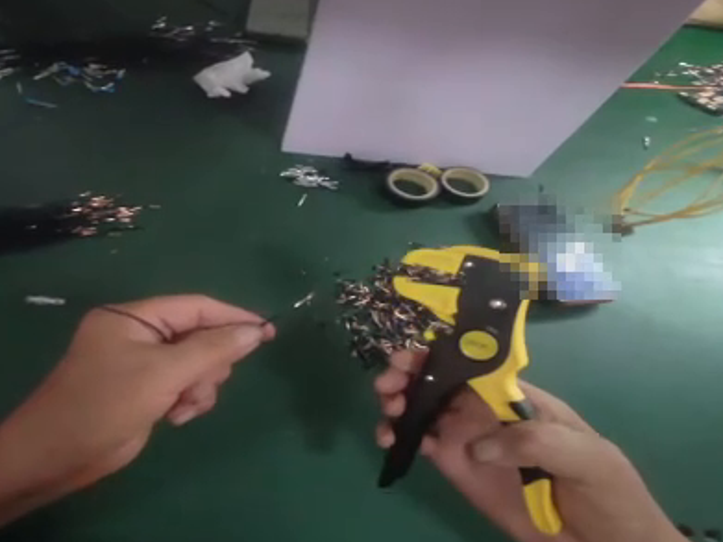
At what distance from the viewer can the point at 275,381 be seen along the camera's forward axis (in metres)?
0.396

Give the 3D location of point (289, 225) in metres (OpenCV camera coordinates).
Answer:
(-0.062, -0.050, 0.474)

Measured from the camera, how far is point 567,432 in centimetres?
29.0

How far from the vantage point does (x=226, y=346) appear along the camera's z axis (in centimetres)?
27.3

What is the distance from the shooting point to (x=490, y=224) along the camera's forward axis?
1.732 feet

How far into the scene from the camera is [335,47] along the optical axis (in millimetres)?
396

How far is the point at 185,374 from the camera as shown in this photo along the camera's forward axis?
0.259 metres

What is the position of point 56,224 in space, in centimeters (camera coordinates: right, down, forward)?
(-24.0, -4.8, 42.5)

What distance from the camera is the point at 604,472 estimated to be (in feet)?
0.945

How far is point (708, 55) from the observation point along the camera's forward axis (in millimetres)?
777

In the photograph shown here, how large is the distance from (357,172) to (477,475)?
322 mm

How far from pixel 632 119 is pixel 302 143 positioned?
39.3 cm

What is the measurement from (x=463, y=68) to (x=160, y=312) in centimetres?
31.8

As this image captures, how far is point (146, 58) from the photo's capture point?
54.6cm

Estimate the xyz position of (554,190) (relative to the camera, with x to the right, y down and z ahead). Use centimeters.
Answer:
(17.4, -10.2, 57.3)
